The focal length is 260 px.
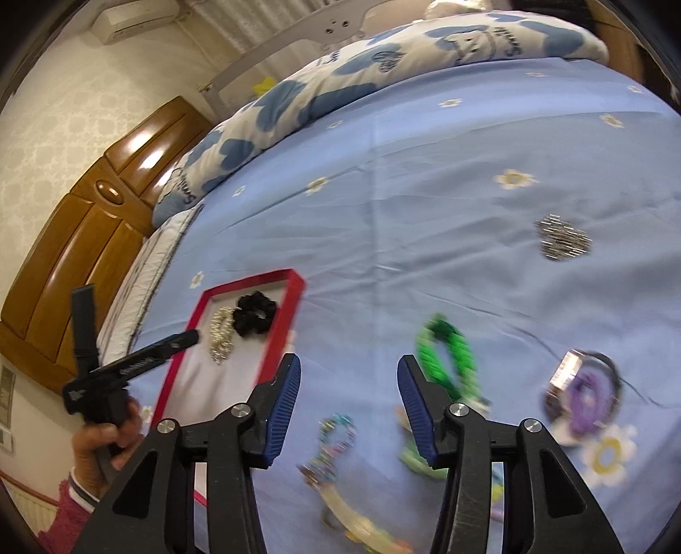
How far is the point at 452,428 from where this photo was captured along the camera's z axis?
0.231 ft

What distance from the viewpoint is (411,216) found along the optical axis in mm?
294

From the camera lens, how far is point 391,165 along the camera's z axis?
371mm

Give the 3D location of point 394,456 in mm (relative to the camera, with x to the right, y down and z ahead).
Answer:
(35, 120, 164)

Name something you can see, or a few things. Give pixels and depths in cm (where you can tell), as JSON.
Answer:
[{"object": "bedsheet", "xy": [426, 212], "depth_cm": 28.5}, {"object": "green bracelet", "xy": [447, 356]}]

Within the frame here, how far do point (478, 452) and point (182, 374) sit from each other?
1.378 feet

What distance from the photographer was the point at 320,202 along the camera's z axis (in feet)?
1.343

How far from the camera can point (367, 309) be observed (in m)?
0.255

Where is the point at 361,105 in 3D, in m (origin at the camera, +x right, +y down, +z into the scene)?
(0.044, -0.545, 0.621)

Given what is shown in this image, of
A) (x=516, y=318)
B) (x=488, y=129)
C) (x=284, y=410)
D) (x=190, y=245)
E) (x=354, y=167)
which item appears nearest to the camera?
(x=284, y=410)

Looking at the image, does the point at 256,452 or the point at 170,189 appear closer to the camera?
the point at 256,452

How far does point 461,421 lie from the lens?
69 mm

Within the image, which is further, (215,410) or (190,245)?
(190,245)

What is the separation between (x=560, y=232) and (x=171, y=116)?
73.97 inches

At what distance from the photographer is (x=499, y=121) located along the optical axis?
0.315m

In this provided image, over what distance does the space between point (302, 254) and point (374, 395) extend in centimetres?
22.4

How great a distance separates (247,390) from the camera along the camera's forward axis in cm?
26.9

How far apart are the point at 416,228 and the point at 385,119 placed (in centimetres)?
37.5
